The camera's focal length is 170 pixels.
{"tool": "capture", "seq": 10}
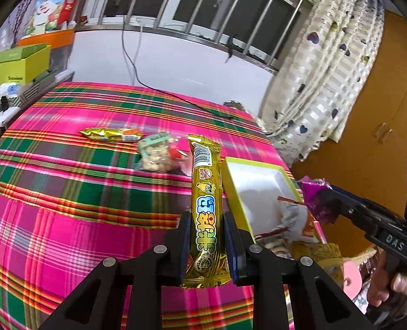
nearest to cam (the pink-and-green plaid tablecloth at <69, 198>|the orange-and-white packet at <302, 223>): the pink-and-green plaid tablecloth
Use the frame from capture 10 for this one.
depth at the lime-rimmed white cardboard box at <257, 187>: 0.320 m
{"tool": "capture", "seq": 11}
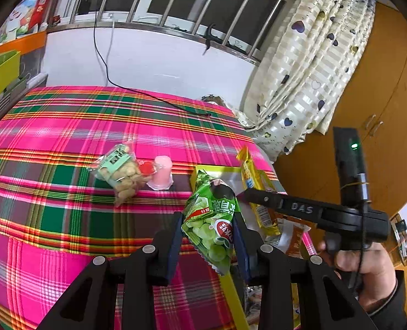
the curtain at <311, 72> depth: 0.585 m
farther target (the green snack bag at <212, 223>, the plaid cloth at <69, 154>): the plaid cloth
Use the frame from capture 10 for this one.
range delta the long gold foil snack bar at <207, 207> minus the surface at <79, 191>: -0.073 m
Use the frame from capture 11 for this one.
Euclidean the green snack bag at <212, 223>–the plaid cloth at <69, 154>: 0.266 m
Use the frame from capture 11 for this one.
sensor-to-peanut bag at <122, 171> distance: 0.195 m
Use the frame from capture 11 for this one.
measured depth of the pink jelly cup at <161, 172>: 0.235 m
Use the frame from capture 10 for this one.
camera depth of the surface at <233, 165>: 0.315 m
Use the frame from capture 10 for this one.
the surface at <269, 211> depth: 0.283 m
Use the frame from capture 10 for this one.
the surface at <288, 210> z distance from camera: 0.250 m
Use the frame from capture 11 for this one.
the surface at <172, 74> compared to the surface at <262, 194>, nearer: the surface at <262, 194>
